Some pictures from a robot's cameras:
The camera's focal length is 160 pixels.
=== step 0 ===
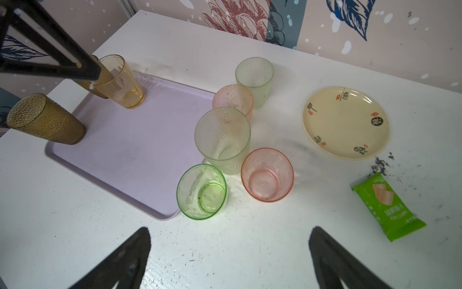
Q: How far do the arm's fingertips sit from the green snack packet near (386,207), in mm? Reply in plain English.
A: Something like 284 millimeters.
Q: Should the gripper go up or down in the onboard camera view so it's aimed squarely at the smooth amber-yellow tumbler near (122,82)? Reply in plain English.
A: Up, in the image.
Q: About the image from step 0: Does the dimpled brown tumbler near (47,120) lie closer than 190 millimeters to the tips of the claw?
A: No
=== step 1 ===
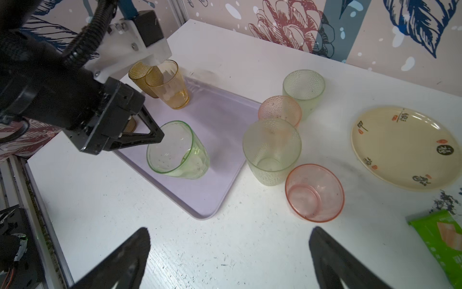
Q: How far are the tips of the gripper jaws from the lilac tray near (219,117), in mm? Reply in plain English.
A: About 327 millimeters straight-line.
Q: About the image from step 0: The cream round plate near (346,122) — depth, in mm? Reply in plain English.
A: Looks like 325 millimeters.
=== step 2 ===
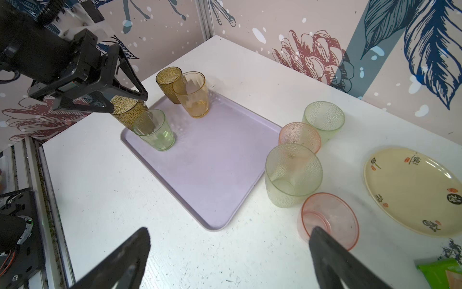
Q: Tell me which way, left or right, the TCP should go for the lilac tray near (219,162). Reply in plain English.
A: Left, no doubt.
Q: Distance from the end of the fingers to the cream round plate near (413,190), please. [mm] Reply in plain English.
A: Around 398 millimeters to the cream round plate near (413,190).
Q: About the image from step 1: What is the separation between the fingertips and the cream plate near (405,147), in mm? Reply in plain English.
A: Around 371 millimeters to the cream plate near (405,147).
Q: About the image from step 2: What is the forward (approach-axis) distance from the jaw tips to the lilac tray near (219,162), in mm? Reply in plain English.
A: 256 millimeters more.
